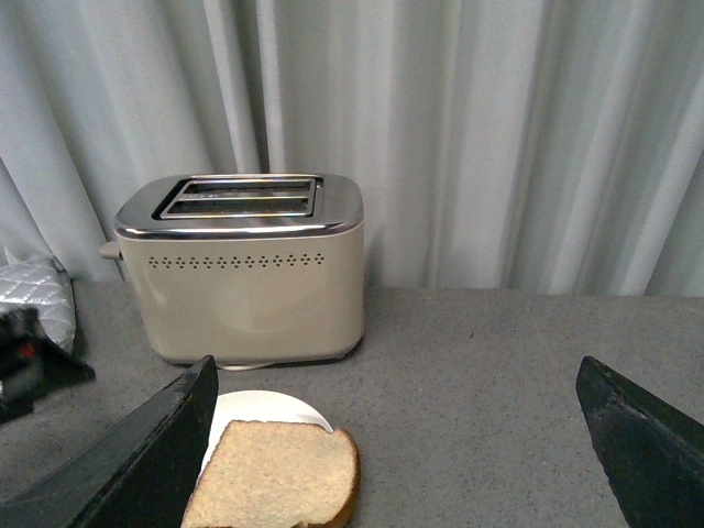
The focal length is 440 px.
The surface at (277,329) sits 466 millimeters from the camera.
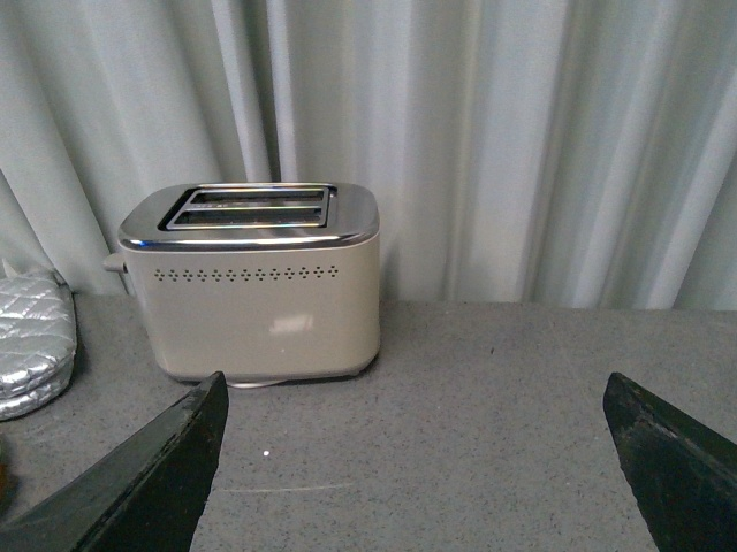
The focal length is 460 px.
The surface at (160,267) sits 413 millimeters from the camera.
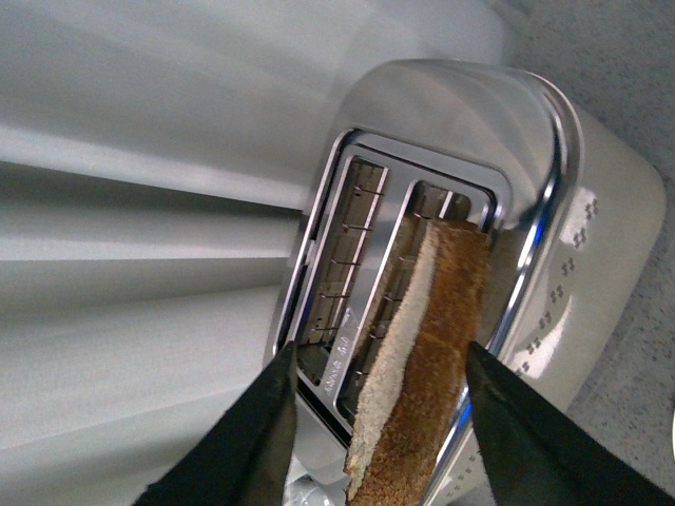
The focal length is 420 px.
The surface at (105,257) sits 265 millimeters from the camera.
